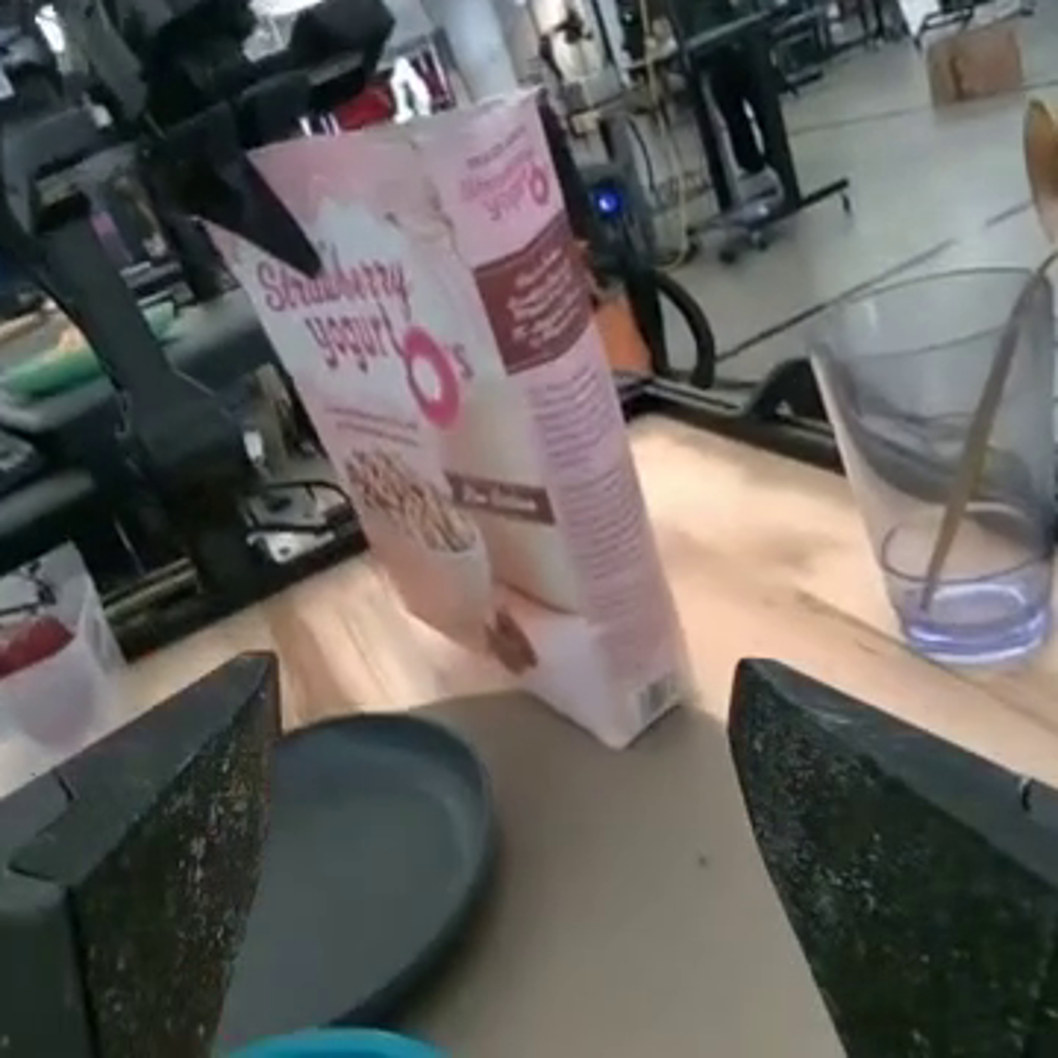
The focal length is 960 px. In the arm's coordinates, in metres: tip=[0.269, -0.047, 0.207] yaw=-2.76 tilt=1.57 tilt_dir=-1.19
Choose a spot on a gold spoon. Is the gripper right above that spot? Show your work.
Gold spoon: pixel (1053, 151)
Where the gripper would land: below the image
Error right in the image ≈ 0.212 m
Error up in the image ≈ 0.255 m
Image right, in the arm's axes = (cos(yaw), sin(yaw)) = (cos(-2.76), sin(-2.76)) = (-0.928, -0.372)
Image up, in the arm's axes = (-sin(yaw), cos(yaw)) = (0.372, -0.928)
Move = error right × image right + error up × image up = 0.212 × (-0.928, -0.372) + 0.255 × (0.372, -0.928) = (-0.102, -0.316) m
New position = tip + move = (0.269, -0.047) + (-0.102, -0.316) = (0.167, -0.363) m
Length of the move = √((-0.102)² + (-0.316)²) = 0.332 m
Lined up (within 0.02 m)? 0.332 ≥ 0.02, so no
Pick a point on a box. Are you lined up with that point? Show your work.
Box: pixel (433, 339)
Where the gripper would land: below the image
Error right in the image ≈ -0.010 m
Error up in the image ≈ 0.289 m
Image right, in the arm's axes = (cos(yaw), sin(yaw)) = (cos(-2.76), sin(-2.76)) = (-0.928, -0.372)
Image up, in the arm's axes = (-sin(yaw), cos(yaw)) = (0.372, -0.928)
Move = error right × image right + error up × image up = -0.010 × (-0.928, -0.372) + 0.289 × (0.372, -0.928) = (0.117, -0.264) m
New position = tip + move = (0.269, -0.047) + (0.117, -0.264) = (0.386, -0.311) m
Length of the move = √(0.117² + (-0.264)²) = 0.289 m
Lined up (within 0.02 m)? 0.289 ≥ 0.02, so no
